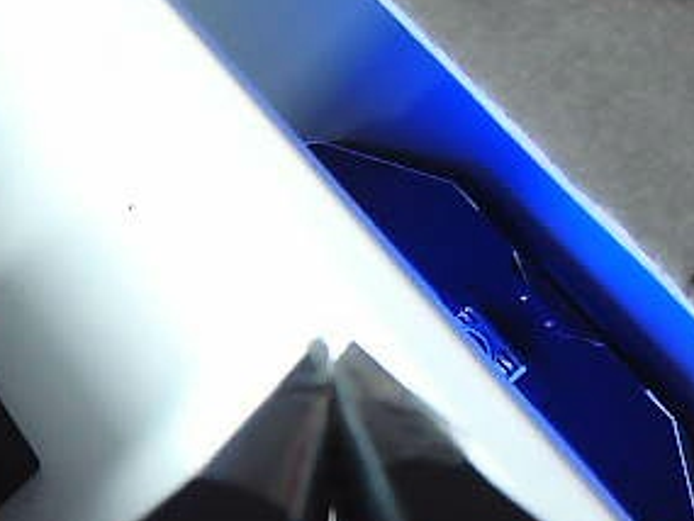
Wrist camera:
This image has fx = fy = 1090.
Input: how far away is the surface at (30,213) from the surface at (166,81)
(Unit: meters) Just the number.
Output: 0.064
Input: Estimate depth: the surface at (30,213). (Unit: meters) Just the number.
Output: 0.362
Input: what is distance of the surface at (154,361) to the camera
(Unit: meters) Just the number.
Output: 0.343
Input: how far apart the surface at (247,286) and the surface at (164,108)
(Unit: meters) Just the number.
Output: 0.065
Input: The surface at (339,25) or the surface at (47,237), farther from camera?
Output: surface at (339,25)
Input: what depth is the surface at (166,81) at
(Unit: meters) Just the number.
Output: 0.350
